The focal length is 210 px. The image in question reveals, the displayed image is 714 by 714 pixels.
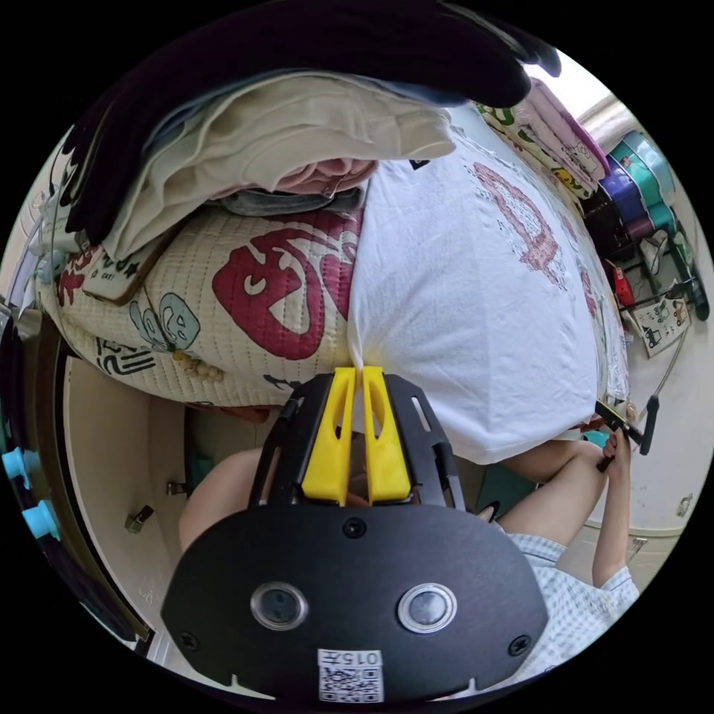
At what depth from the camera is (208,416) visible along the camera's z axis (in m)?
0.673

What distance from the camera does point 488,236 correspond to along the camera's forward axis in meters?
0.273

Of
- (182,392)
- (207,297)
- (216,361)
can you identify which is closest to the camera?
(207,297)

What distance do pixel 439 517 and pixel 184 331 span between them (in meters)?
0.240

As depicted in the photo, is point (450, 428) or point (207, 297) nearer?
point (207, 297)

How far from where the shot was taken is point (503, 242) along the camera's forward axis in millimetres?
284

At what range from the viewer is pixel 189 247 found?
0.515ft

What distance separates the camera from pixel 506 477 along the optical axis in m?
0.847

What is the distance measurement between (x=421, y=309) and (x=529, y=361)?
0.210 meters

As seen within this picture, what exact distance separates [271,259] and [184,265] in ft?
0.314

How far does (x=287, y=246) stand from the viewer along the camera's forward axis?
0.193 metres

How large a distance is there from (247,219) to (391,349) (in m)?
0.224

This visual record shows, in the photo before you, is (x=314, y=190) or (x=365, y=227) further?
(x=365, y=227)

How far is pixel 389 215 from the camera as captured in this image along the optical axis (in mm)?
237

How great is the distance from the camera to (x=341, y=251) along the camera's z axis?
0.211 m

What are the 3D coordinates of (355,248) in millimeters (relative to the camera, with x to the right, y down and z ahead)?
(-4, -130, 213)

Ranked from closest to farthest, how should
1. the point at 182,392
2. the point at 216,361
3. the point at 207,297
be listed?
the point at 207,297, the point at 216,361, the point at 182,392

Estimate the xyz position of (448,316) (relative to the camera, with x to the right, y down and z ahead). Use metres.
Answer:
(0.105, -0.056, 0.228)

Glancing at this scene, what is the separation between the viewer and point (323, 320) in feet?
0.651

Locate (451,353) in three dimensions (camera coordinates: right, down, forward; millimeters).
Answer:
(105, -12, 224)

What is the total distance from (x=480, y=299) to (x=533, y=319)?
137 millimetres

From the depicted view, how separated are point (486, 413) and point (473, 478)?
3.371 ft
